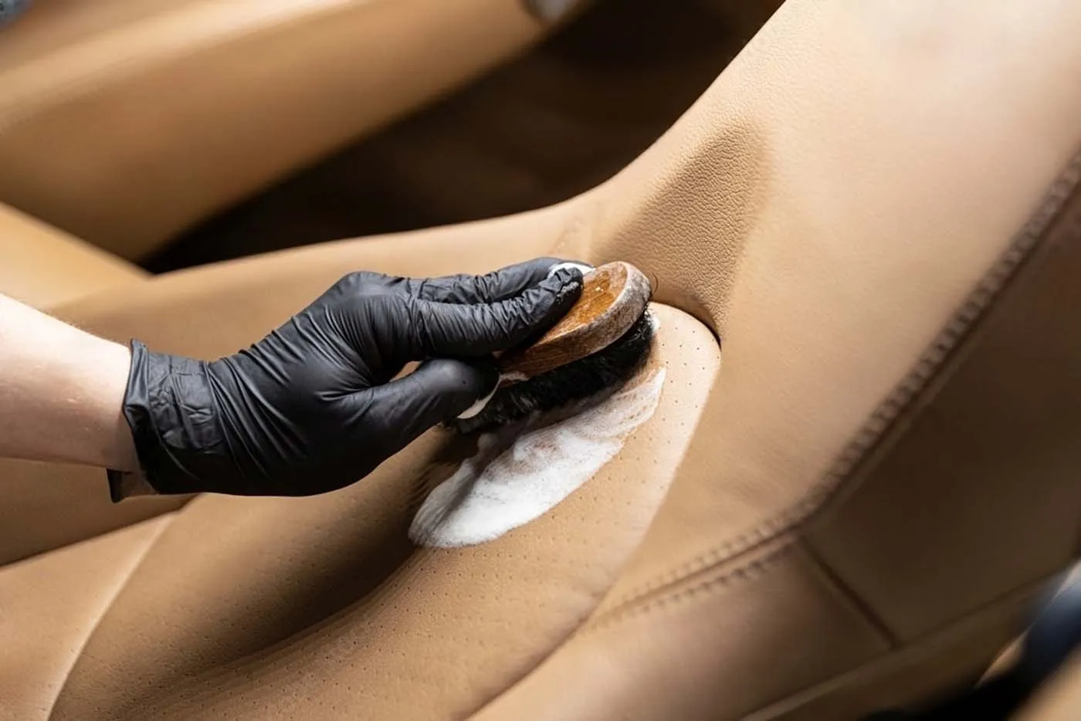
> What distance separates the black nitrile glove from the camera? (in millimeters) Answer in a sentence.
It's 586 mm away.
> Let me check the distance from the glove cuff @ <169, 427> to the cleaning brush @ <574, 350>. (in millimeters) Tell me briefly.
approx 168 mm
